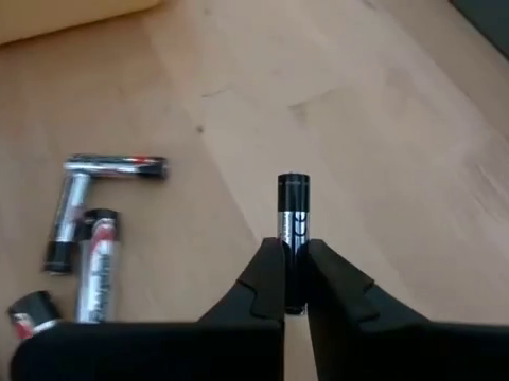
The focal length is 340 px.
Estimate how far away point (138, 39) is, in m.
0.190
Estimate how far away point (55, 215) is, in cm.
14.5
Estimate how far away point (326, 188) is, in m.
0.156
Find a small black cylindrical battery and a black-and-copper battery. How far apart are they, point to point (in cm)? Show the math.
Small black cylindrical battery: pixel (293, 181), depth ≈ 10.1 cm
Black-and-copper battery: pixel (33, 312), depth ≈ 11.9 cm
Gap in the image plane ≈ 10.0 cm
Depth gap = 11.9 - 10.1 = 1.8 cm
Total distance = sqrt(gap in the image plane^2 + depth gap^2) = sqrt(10.0^2 + 1.8^2) = 10.2 cm
